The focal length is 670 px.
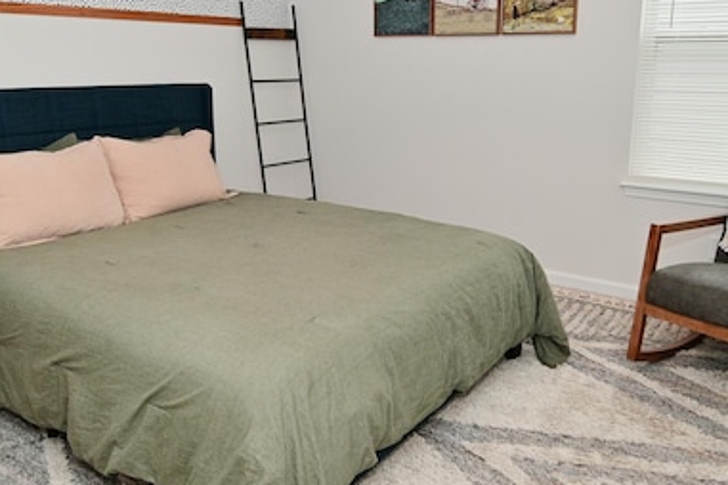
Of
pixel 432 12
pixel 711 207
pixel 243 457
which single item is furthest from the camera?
pixel 432 12

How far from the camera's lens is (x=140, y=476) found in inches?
73.7

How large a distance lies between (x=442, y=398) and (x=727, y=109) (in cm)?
208

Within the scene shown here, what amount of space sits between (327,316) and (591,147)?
2.14 metres

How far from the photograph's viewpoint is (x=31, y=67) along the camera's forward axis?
319cm

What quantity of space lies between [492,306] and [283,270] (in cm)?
76

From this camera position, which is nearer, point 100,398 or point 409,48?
point 100,398

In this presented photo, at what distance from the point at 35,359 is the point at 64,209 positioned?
80 centimetres

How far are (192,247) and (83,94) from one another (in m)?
1.25

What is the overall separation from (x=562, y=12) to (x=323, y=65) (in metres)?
1.64

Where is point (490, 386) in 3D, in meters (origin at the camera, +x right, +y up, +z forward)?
(0.49, -0.56, 2.63)

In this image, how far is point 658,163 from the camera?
335 centimetres

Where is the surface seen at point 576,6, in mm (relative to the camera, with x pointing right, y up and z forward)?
(1100, 1222, 3357)

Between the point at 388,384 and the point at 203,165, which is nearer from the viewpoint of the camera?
the point at 388,384

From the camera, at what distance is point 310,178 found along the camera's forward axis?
15.4ft

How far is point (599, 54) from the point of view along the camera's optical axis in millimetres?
3346

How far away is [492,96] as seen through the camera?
3.75 m

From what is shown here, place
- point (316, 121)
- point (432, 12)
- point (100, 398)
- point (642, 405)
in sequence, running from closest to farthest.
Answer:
1. point (100, 398)
2. point (642, 405)
3. point (432, 12)
4. point (316, 121)

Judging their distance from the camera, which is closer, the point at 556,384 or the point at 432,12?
the point at 556,384

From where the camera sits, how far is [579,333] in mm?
3115

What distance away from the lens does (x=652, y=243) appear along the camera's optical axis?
2.68 metres

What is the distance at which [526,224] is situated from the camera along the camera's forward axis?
3.82m

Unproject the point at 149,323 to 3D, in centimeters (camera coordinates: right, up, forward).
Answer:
(-60, -22, 192)
